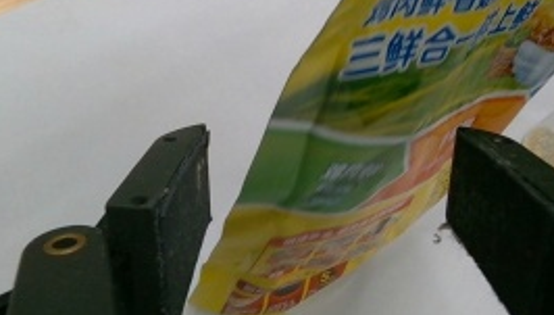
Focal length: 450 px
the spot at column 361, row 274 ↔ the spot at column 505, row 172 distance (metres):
0.159
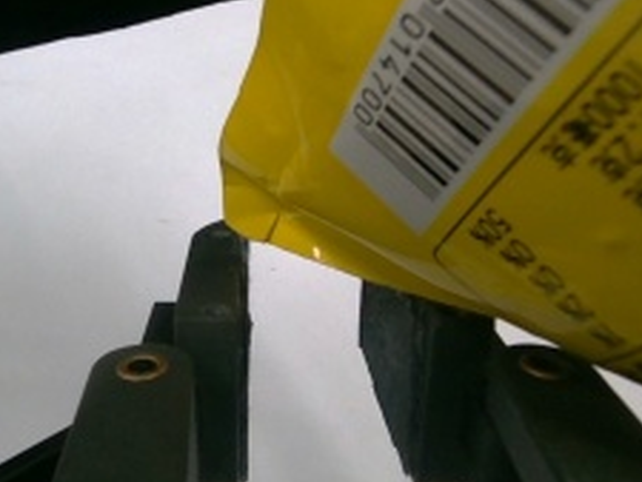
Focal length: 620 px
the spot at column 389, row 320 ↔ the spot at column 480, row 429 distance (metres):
0.021
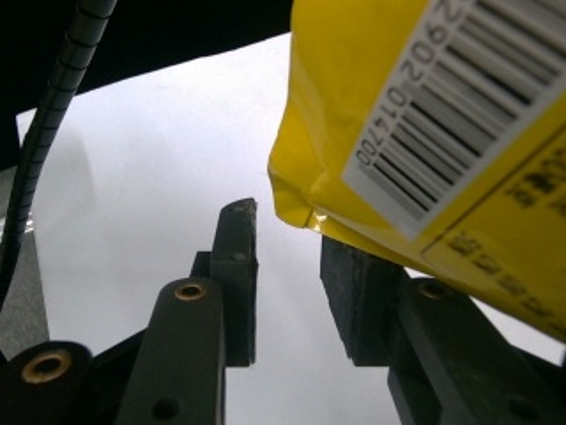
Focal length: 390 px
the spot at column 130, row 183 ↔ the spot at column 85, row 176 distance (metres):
0.037
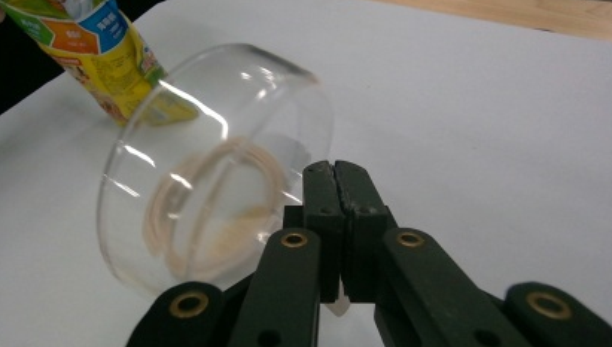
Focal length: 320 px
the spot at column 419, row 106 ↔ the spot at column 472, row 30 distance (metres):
0.116
